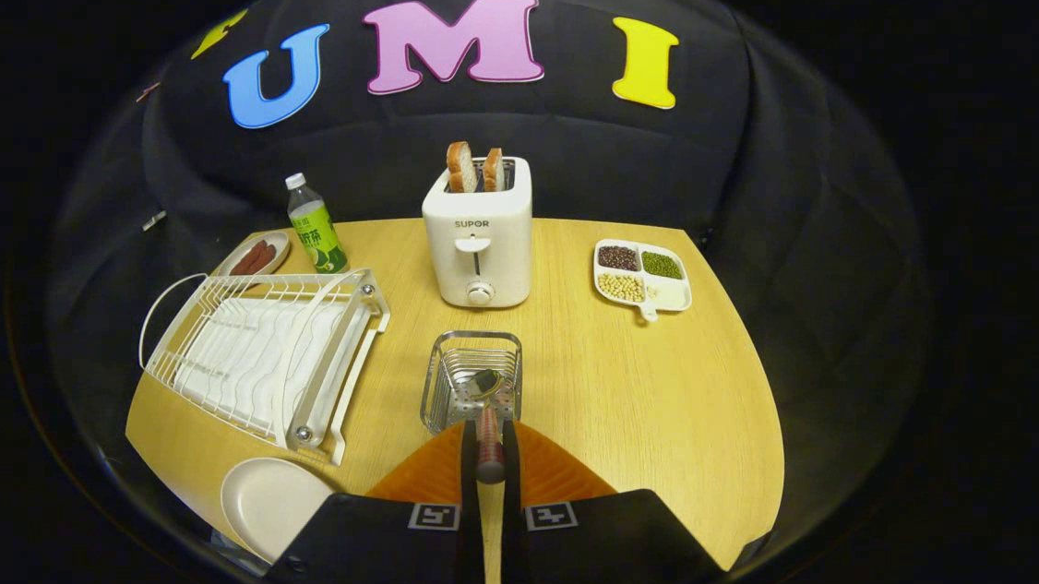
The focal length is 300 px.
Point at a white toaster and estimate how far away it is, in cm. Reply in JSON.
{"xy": [474, 221], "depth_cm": 30.0}
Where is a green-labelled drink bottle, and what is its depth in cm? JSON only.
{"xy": [306, 206], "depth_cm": 36.0}
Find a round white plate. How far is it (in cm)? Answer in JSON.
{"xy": [278, 238], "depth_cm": 54.9}
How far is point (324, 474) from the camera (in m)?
0.229
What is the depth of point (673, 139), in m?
0.497
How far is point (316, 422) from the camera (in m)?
0.260
